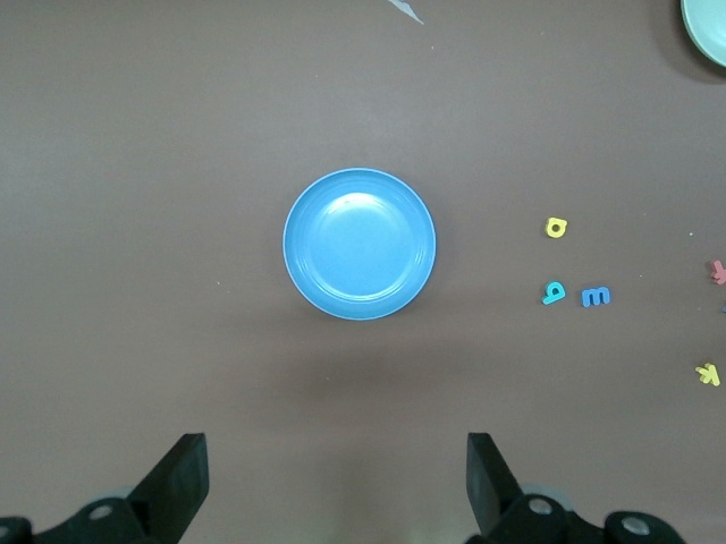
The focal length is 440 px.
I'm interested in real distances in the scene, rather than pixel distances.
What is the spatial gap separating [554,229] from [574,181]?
67 millimetres

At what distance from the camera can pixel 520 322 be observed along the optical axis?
1.995 feet

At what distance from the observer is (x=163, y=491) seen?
4.64 inches

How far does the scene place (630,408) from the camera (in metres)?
0.625

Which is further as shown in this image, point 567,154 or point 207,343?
point 207,343

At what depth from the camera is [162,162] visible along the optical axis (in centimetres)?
58.1

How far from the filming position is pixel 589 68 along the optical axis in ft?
1.815

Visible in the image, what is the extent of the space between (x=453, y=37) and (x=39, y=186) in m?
0.582

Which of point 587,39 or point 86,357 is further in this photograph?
point 86,357

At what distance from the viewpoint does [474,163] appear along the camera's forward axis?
575mm

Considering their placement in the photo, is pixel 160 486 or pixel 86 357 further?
pixel 86 357

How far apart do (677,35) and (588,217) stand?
24.4 centimetres

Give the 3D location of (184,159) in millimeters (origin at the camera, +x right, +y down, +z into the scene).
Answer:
(-242, -156, 580)

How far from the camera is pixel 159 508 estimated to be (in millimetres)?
118

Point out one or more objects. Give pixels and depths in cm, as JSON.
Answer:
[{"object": "blue plate", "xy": [360, 244], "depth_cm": 58.7}]

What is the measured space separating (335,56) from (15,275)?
0.534 meters

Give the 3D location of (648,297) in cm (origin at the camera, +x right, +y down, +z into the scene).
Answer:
(38.7, 2.8, 59.9)

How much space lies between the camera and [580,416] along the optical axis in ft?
2.062
